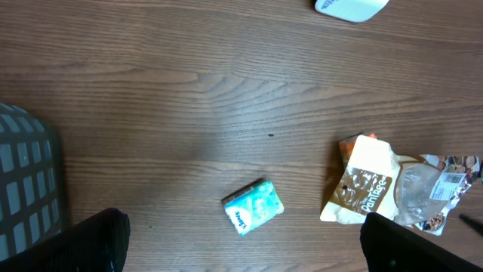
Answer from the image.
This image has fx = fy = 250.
Prompt: State the lateral offset of the grey gridded bin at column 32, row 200 with respect to the gripper tips. Give it in centimetres.
Response: 20.1 to the left

Prompt: The grey gridded bin is how far from the camera, in centimetres? Digits only.
Response: 23.2

Prompt: Left or right: which way must the jaws travel to line up with the teal packet?
Response: right

